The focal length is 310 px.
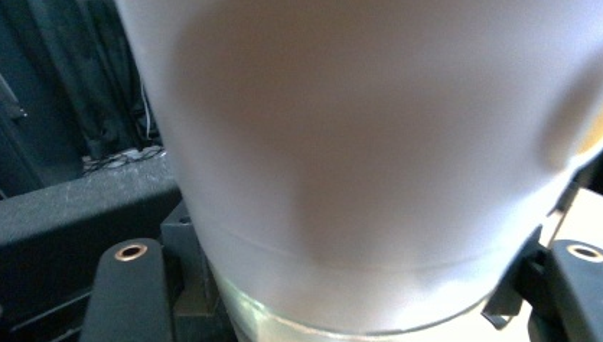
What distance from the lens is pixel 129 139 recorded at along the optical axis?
2308 millimetres

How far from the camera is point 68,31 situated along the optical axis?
190.3cm

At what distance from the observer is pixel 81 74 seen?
6.655 ft

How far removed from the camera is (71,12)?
1889 mm

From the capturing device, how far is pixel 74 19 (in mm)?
1910

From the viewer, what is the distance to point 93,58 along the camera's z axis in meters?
2.026
